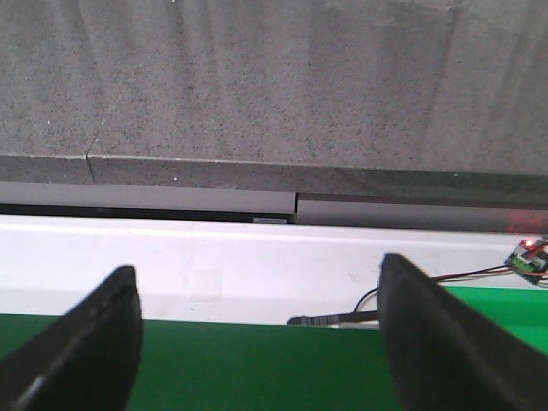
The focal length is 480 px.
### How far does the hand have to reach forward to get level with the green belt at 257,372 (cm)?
18.3 cm

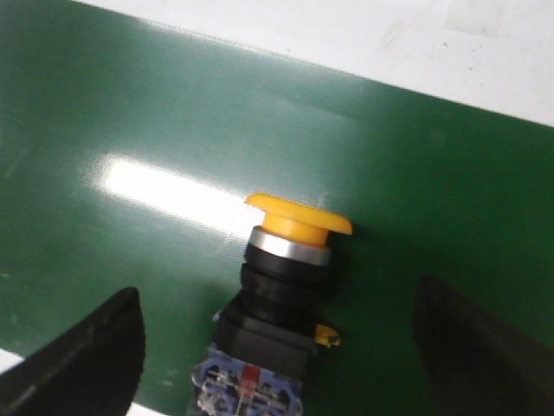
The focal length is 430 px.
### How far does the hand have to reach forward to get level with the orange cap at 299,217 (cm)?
3.3 cm

